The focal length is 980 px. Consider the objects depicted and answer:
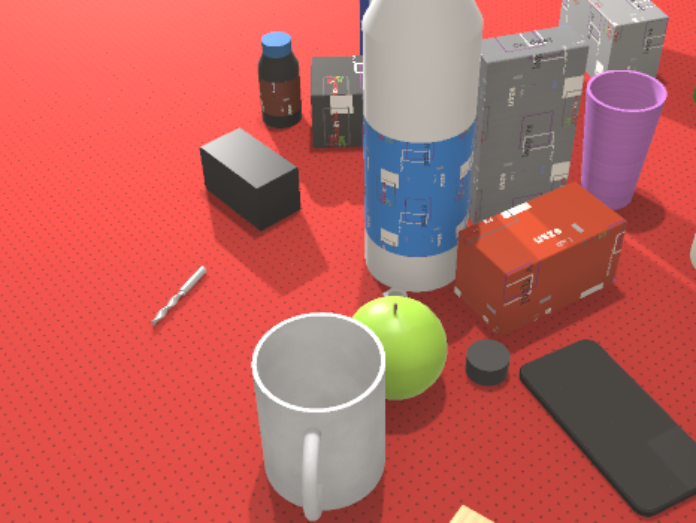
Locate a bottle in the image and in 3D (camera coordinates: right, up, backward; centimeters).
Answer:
(280, 81), at (-6.9, 18.2, -99.1)

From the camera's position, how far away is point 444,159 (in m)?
0.751

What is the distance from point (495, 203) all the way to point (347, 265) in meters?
0.147

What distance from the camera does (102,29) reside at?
1198 mm

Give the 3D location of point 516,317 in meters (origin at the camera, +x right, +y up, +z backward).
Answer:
(0.135, -0.045, -0.793)

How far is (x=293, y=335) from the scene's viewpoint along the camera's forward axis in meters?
0.678

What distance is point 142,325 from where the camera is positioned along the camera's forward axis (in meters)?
0.818

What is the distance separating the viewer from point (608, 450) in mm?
704

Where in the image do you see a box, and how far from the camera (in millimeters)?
(538, 257), 766 millimeters

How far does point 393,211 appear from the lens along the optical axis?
78.8 centimetres

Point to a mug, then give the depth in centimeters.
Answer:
(338,435), 62.7 centimeters

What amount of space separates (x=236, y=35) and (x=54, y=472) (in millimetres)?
641

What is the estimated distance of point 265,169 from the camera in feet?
2.926

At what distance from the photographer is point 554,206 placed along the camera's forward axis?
0.812 metres

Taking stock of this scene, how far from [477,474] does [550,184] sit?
30.9 cm

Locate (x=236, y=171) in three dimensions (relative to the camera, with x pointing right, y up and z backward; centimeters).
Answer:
(-10.2, 8.2, -89.1)
